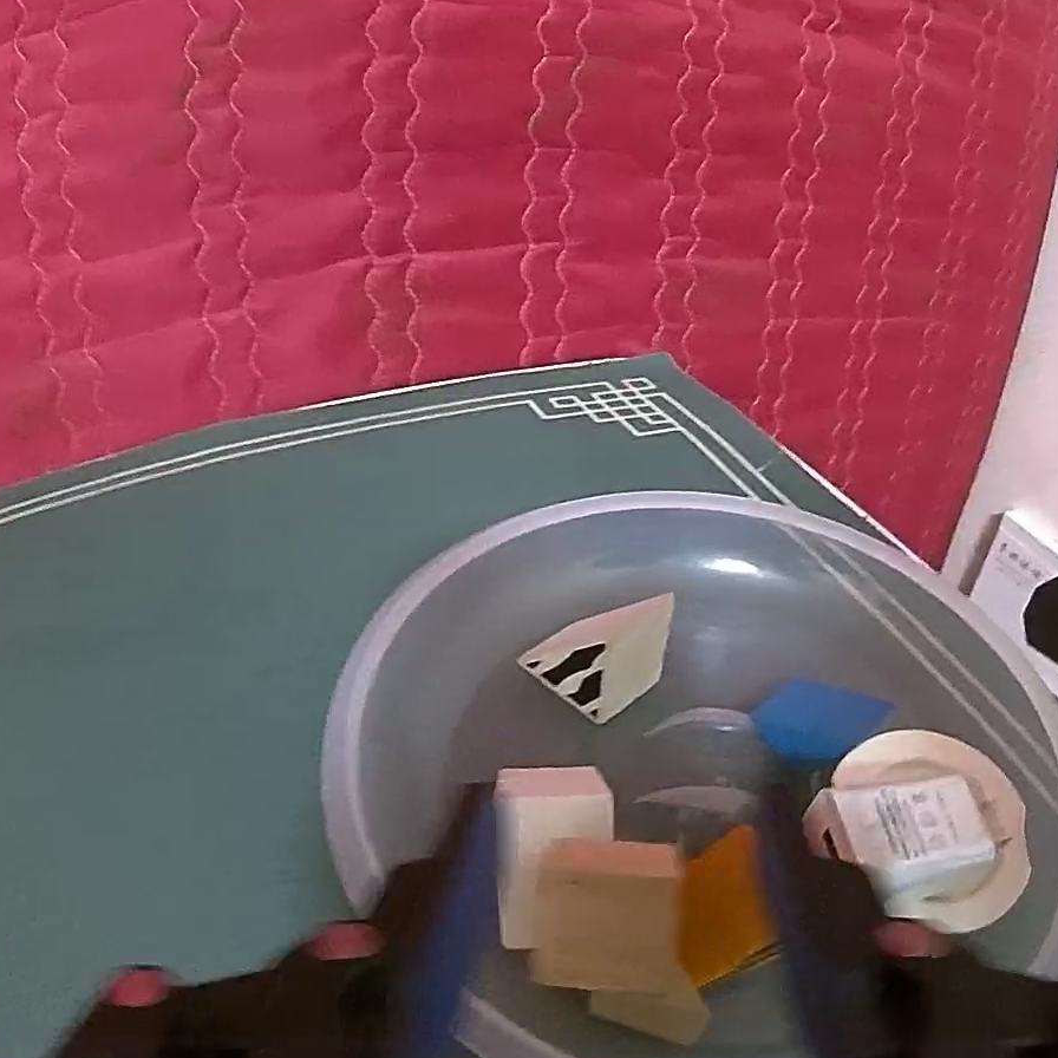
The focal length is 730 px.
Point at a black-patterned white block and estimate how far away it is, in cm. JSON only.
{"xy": [599, 660], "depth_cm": 21.5}
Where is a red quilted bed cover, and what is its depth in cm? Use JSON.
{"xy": [394, 77], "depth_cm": 30.2}
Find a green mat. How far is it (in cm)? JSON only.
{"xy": [39, 704], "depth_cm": 20.2}
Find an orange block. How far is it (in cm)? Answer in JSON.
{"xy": [724, 905], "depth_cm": 16.2}
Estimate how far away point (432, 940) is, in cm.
7.9
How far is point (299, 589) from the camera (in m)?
0.266
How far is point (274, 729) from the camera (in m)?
0.215
